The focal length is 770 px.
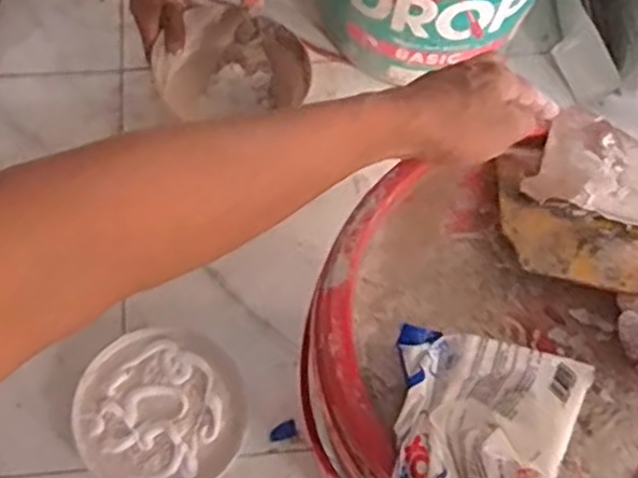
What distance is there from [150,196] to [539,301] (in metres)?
0.292

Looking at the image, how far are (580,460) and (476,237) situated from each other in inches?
6.14

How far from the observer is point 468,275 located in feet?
1.674

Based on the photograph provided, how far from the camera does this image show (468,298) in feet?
1.648

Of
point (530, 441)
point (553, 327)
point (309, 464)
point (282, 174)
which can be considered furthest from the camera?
point (309, 464)

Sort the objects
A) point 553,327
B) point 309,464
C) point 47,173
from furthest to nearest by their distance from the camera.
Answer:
point 309,464 > point 553,327 > point 47,173

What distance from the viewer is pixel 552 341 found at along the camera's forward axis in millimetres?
491

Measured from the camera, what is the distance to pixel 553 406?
1.454ft

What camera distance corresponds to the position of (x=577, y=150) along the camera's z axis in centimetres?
53.6

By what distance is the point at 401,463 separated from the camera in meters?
0.427

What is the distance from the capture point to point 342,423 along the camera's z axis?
0.470 meters

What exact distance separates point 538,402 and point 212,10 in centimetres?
67.6

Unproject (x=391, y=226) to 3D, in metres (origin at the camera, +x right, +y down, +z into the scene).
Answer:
(0.049, -0.008, 0.521)

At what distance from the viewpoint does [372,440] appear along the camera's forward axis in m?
0.457

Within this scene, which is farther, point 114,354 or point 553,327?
point 114,354

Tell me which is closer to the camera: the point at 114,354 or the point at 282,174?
the point at 282,174

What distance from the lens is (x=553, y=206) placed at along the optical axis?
0.516 m

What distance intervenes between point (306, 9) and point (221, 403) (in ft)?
1.794

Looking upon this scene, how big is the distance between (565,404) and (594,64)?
0.663 meters

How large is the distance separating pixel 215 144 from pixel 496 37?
0.662 meters

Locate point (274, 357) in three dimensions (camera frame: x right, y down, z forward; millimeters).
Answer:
(-48, 130, 833)

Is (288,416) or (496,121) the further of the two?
(288,416)

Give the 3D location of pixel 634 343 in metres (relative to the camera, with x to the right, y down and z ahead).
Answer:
(0.196, 0.065, 0.480)
